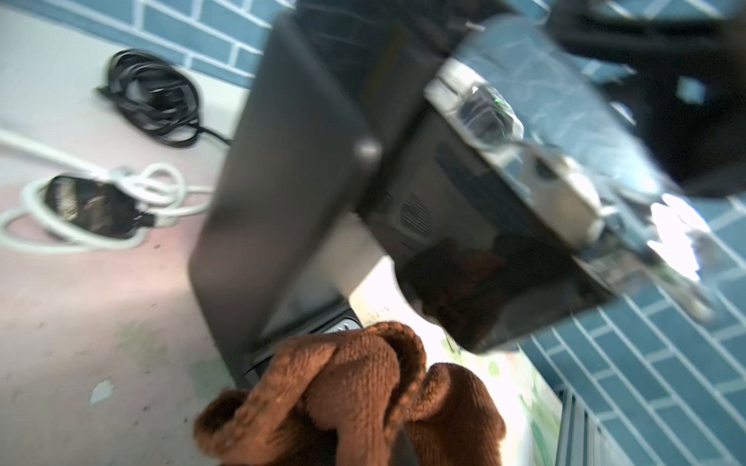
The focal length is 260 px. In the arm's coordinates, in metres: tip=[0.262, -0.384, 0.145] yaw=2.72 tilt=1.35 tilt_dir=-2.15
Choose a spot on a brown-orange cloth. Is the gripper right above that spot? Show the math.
Brown-orange cloth: at (358, 390)
Where the gripper would land: (364, 397)
Error right in the image ≈ -0.020 m
Error up in the image ≈ -0.010 m (measured parallel to the ground, though from here the point appears above the landing spot)
Image right, in the arm's axes = (cos(yaw), sin(yaw)) = (cos(2.72), sin(2.72)) = (-0.912, 0.409)
Image up, in the arm's axes = (-sin(yaw), cos(yaw)) = (-0.409, -0.912)
Move = error right * image right + error up * image up = -0.020 * (-0.912, 0.409) + (-0.010) * (-0.409, -0.912) = (0.022, 0.001) m
Target = tip + move = (0.262, -0.384) + (0.022, 0.001) = (0.284, -0.383) m
Length of the move = sqrt(0.022^2 + 0.001^2) = 0.022 m
Lined up (within 0.02 m)? 0.022 >= 0.02, so no
